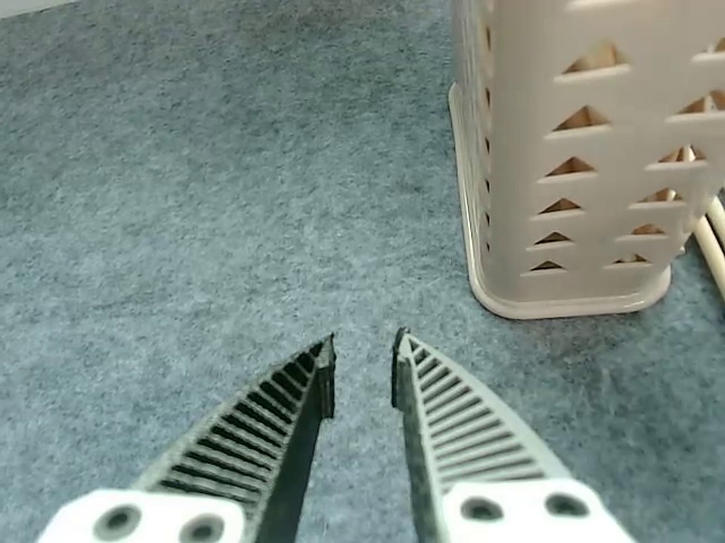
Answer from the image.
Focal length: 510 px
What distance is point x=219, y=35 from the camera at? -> About 33.6cm from the camera.
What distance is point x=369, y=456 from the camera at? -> About 17.6cm from the camera.
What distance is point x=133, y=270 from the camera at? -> About 24.1cm from the camera.
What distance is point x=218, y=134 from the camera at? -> About 28.3cm from the camera.
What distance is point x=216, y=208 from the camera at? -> About 25.2cm from the camera.
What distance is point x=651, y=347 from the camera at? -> About 17.8cm from the camera.
